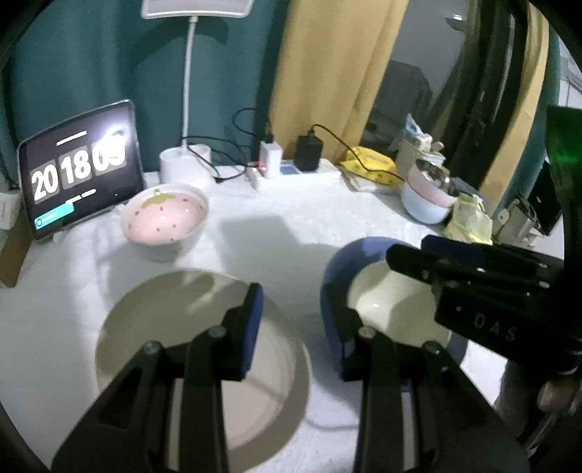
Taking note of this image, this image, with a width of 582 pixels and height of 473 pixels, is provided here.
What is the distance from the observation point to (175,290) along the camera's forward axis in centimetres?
20.0

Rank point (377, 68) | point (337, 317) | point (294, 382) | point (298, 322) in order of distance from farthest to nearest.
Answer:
point (377, 68)
point (298, 322)
point (294, 382)
point (337, 317)

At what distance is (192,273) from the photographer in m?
0.206

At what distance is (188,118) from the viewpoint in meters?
0.320

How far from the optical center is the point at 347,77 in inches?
13.23

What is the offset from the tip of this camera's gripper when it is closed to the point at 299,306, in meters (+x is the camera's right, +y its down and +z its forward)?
(0.013, 0.048, 0.118)

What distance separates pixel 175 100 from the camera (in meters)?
0.290

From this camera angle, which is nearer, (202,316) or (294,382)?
(294,382)

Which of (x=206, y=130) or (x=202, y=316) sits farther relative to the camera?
(x=206, y=130)

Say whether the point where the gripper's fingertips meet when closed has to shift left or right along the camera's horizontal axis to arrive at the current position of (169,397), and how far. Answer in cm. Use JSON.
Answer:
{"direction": "left", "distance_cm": 4.2}

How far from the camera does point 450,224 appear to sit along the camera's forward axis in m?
0.369

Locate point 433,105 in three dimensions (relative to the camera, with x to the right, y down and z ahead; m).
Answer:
(0.831, -0.744, 0.925)

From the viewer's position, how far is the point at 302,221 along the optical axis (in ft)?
1.181

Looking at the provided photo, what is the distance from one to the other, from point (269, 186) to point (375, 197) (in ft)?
0.756

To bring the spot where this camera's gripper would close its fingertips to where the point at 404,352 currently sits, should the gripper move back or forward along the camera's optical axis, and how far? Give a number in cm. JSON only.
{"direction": "back", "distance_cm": 6.2}

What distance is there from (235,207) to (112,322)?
25.6 centimetres

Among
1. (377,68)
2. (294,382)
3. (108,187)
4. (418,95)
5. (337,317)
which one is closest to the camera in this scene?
(337,317)

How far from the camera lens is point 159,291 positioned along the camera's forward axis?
0.626 feet

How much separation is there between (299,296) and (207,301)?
0.108 metres

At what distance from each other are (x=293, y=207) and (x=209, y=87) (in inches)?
10.35

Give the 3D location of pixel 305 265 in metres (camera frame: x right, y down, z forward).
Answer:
(0.021, 0.041, 0.295)

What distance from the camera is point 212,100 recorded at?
327mm

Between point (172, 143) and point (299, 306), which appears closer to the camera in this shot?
point (299, 306)

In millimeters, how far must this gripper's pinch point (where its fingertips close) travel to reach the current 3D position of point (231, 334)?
57

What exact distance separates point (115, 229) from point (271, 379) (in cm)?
30.4

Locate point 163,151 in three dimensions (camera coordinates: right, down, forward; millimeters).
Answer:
(-218, -143, 322)

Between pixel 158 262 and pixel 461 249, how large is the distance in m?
0.322
